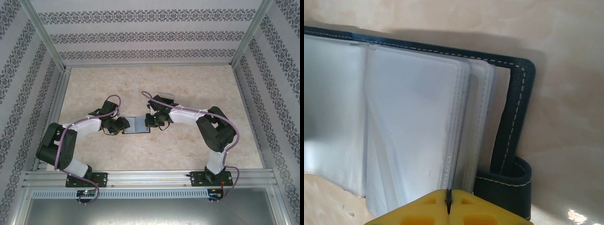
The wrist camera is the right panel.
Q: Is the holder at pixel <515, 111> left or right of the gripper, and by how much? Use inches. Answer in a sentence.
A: The TCP must translate sideways to align with the holder at pixel <515, 111>, by 1.1in right.
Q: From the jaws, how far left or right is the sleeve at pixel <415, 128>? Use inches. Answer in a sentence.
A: The lateral move that lines the hand up with the sleeve at pixel <415, 128> is 0.6in left.
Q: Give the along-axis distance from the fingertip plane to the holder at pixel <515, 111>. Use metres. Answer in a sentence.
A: In the pointing direction, the distance still to close between the jaws and the holder at pixel <515, 111> is 0.015m.
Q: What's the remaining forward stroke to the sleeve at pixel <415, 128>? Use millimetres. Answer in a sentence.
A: The sleeve at pixel <415, 128> lies ahead of the gripper tips, along the gripper axis, by 19mm.
